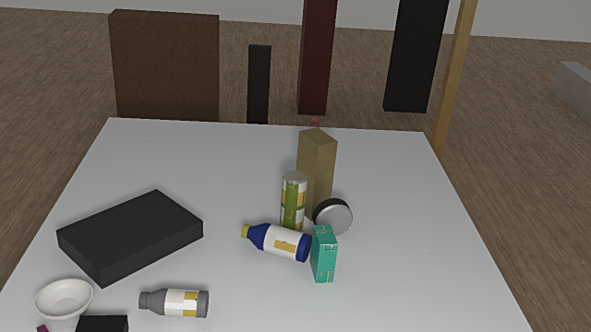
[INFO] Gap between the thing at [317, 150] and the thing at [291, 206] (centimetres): 2.4cm
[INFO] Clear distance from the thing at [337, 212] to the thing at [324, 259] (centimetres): 7.5cm
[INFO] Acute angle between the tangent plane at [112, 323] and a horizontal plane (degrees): 0°
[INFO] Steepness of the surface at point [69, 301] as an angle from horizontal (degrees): 2°
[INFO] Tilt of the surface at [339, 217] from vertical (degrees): 0°
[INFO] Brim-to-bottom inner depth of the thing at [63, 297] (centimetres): 2.3cm
